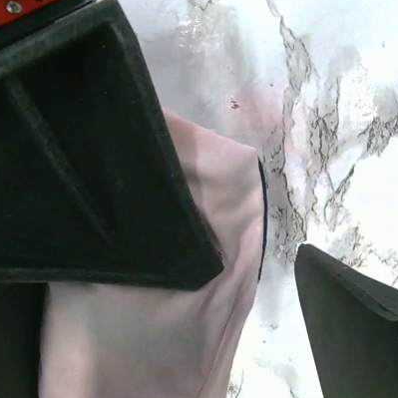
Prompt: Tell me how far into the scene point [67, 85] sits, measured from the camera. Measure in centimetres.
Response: approximately 8 centimetres

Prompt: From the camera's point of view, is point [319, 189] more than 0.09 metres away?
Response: yes

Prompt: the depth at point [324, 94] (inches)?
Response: approximately 8 inches

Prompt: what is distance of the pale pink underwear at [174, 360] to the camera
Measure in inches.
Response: approximately 4 inches

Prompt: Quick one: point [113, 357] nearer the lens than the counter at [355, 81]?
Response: yes

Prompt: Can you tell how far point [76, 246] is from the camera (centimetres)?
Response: approximately 9 centimetres

